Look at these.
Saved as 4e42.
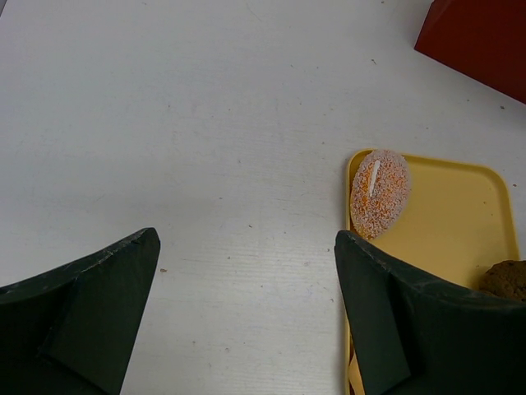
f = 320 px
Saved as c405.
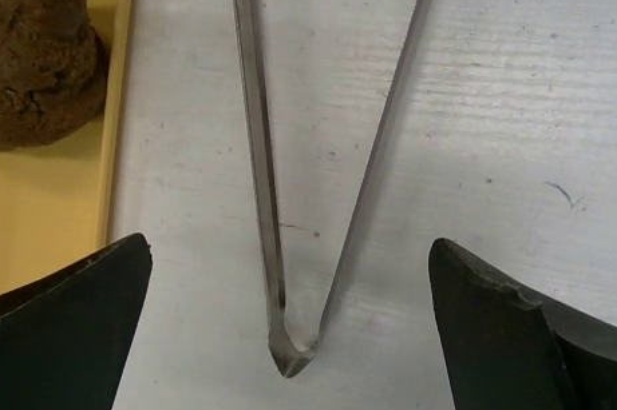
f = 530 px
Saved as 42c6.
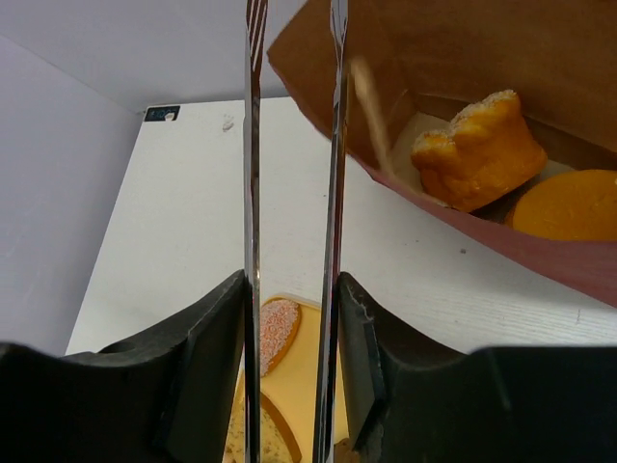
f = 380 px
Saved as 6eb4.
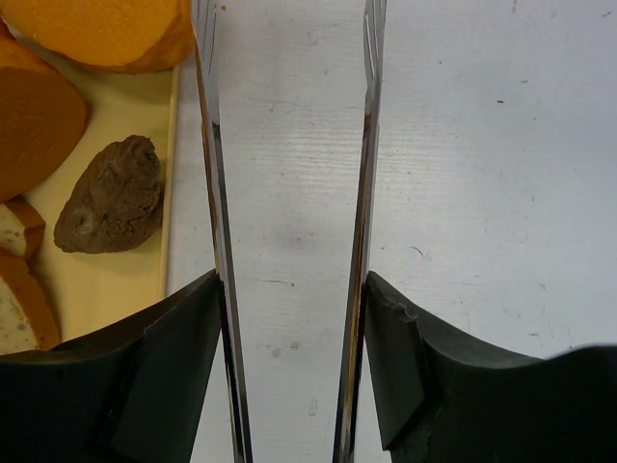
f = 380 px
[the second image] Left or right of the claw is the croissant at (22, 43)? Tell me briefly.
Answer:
Confirmed: left.
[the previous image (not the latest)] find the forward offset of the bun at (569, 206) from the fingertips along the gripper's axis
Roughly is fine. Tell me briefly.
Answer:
About 16cm.
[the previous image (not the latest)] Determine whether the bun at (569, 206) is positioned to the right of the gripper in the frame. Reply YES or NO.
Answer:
YES
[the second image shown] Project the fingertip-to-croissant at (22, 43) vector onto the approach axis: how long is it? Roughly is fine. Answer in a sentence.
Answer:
The croissant at (22, 43) is 7cm ahead.
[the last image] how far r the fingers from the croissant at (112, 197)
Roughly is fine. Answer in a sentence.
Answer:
The gap is 13cm.
